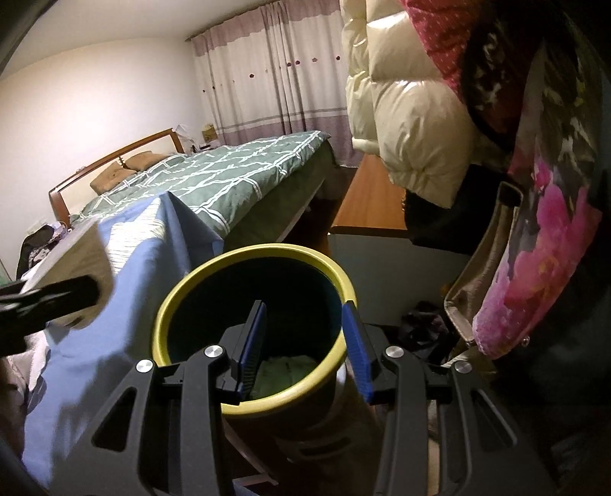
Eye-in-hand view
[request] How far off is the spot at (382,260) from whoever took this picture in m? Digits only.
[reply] 0.583
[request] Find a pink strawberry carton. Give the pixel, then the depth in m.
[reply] Not found
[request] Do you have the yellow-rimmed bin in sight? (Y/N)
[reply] Y
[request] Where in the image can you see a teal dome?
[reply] Not in frame
